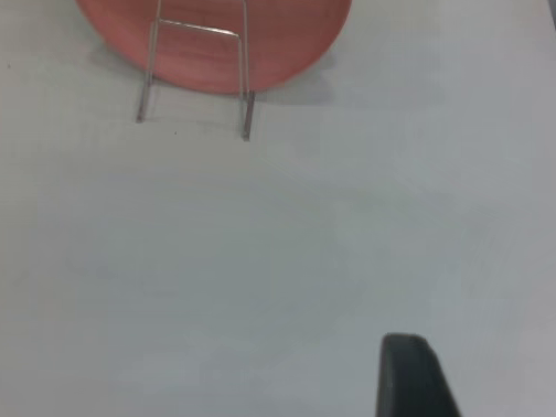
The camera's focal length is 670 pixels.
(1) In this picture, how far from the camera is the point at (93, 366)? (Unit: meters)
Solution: Maybe 0.423 m.
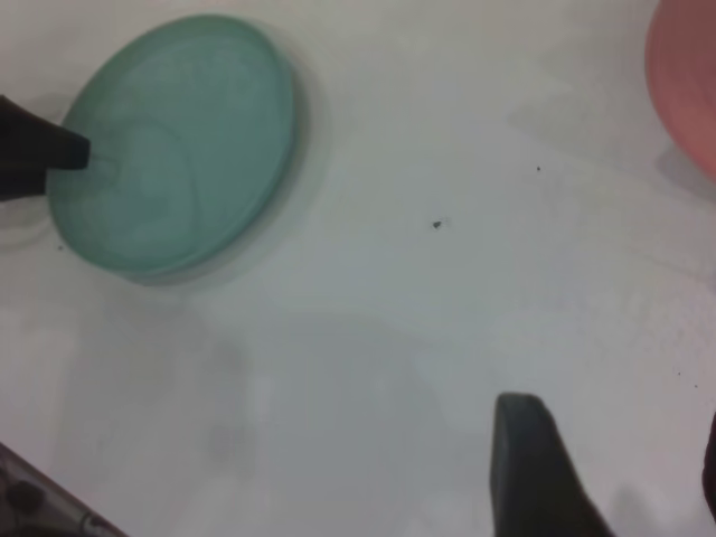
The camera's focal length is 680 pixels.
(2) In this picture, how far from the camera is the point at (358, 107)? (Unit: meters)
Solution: Maybe 0.457 m.
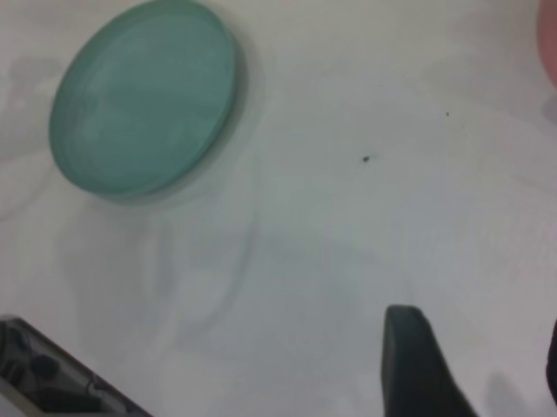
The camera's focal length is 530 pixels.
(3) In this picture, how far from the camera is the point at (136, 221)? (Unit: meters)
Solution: Maybe 0.474 m.
